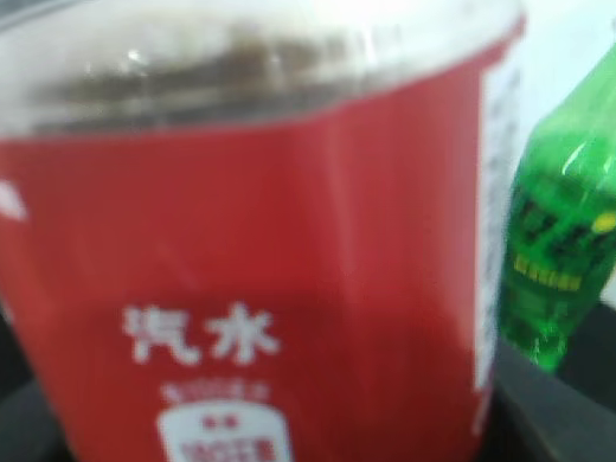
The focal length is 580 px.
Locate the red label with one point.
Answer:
[258,305]

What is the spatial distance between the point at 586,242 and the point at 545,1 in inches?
6.54

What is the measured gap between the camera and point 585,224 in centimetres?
26.5

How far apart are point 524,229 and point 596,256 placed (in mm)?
33

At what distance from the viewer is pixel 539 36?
36.4cm

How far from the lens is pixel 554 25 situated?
356 millimetres

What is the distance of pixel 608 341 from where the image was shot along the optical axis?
0.386 meters

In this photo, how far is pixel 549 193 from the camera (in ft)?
0.888

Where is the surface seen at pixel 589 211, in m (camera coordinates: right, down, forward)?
(0.124, -0.009, 0.261)

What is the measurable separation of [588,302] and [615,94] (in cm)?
10.8

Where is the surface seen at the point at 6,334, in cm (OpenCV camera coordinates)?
(-17.8, 6.1, 34.5)

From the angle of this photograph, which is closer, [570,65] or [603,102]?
[603,102]

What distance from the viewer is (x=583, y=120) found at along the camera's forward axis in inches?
10.12

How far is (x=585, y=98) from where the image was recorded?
25.9cm

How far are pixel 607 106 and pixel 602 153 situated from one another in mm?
20

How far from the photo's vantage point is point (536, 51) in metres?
0.371
